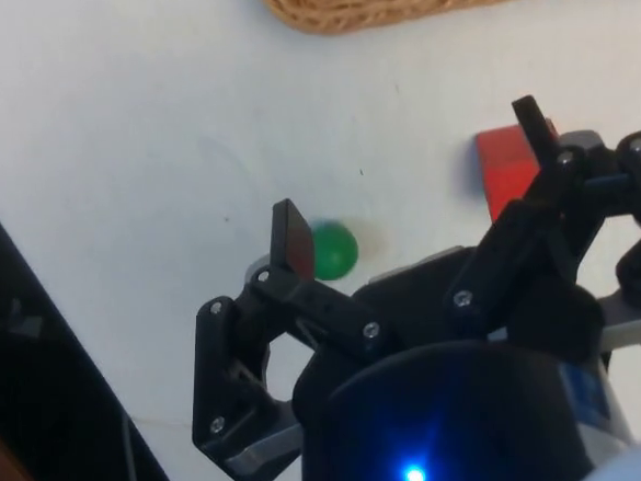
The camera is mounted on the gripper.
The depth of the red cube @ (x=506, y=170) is 42.2 cm.
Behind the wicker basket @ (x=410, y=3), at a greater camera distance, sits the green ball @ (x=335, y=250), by 13.2 cm.
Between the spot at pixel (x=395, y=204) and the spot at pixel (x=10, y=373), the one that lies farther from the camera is the spot at pixel (x=10, y=373).
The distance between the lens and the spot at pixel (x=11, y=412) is 140.5 cm.
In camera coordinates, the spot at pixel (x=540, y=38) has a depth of 42.1 cm.
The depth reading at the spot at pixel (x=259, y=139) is 47.5 cm.
